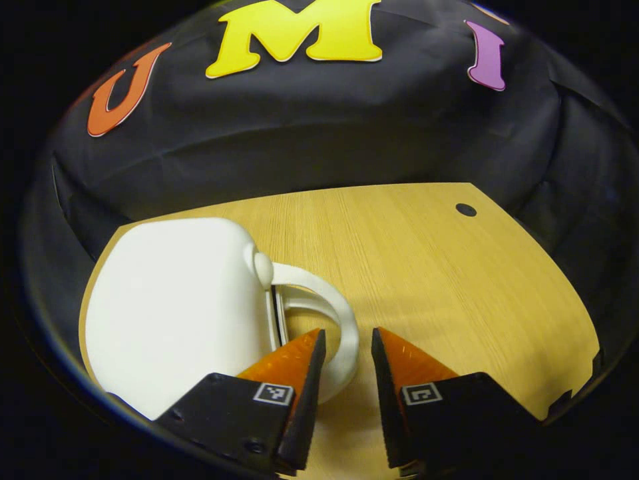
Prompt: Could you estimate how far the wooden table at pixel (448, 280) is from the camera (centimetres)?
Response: 27.5

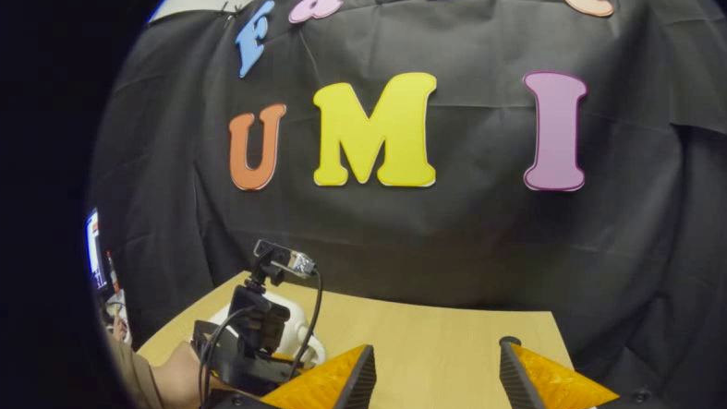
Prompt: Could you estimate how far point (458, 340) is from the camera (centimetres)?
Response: 61.2

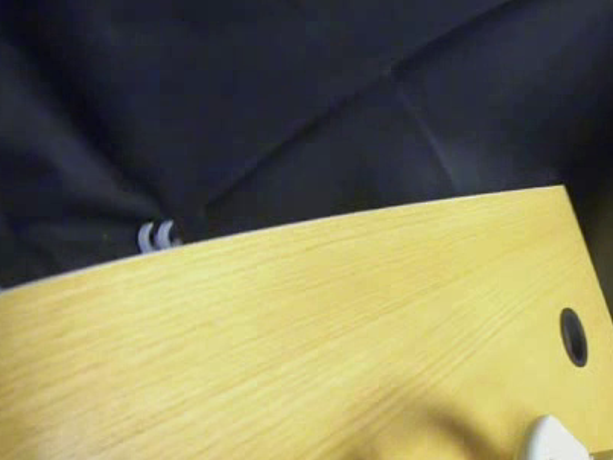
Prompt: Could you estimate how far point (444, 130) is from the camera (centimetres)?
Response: 54.5

